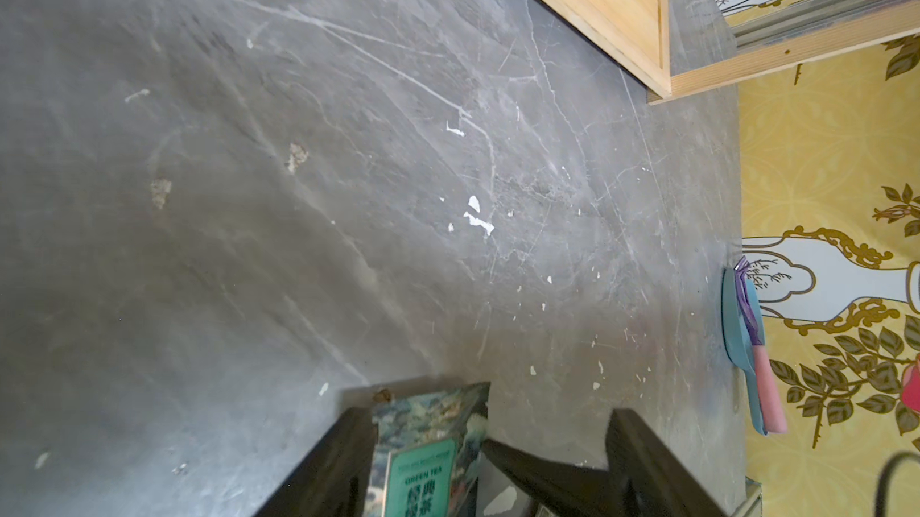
How far is the fingertip position from the green label at (418, 484)?
Approximately 11.0 cm.
